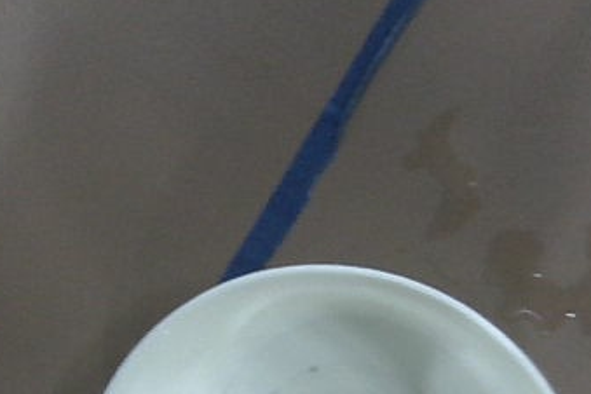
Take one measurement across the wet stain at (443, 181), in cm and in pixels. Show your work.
Real span ≈ 3.1 cm
Opposite edges: (426, 125), (458, 229)
Span in the image = sqrt((458 - 426)^2 + (229 - 125)^2) = 109 px
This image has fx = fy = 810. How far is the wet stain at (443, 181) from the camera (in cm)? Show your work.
Depth = focal length * real span / span in the image = 810 * 3.1 / 109 = 23.0 cm
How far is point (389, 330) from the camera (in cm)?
23.4
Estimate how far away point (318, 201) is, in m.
0.240
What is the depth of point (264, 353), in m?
0.242
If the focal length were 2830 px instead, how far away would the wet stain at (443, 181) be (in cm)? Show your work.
Depth = focal length * real span / span in the image = 2830 * 3.1 / 109 = 80.5 cm
